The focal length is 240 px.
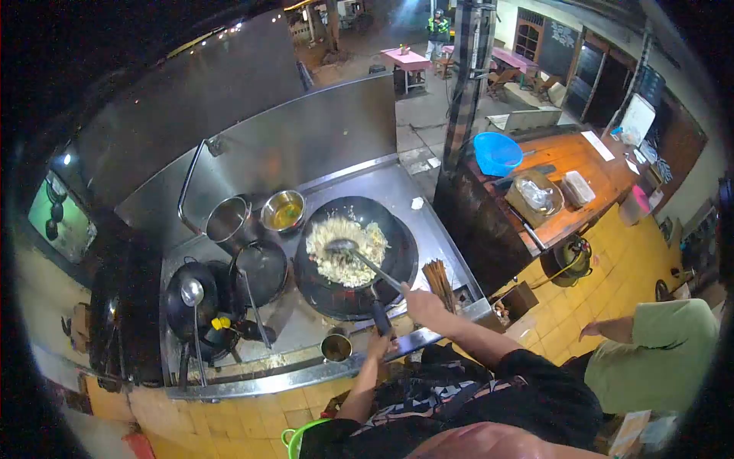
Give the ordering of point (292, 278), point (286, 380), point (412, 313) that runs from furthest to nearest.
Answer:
point (292, 278) → point (286, 380) → point (412, 313)

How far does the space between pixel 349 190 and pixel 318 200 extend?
152 millimetres

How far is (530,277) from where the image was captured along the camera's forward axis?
139.1cm

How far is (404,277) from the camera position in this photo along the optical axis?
2.783 ft

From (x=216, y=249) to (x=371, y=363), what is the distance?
0.81m

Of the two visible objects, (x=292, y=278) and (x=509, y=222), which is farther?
(x=292, y=278)

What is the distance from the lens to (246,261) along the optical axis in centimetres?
89.5

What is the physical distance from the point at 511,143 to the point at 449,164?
0.31 m

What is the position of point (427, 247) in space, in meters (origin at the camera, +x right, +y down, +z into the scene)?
(0.204, 0.064, 0.909)

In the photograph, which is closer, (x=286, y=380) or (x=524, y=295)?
(x=286, y=380)

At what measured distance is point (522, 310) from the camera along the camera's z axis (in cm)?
125.3

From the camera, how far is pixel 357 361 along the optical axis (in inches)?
26.30

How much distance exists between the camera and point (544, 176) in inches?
32.83

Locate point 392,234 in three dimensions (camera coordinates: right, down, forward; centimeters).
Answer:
(6.6, 1.5, 90.7)

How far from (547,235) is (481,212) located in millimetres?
313

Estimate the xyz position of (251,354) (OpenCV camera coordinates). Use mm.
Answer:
(-475, 478, 729)

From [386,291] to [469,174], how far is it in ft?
1.99

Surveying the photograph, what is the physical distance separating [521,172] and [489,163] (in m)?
0.15

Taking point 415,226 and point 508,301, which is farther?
point 508,301

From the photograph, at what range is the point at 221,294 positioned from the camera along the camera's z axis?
811mm

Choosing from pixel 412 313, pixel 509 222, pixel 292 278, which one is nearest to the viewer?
pixel 412 313

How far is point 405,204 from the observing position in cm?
102.5

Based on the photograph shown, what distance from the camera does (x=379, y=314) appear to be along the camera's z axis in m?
0.66
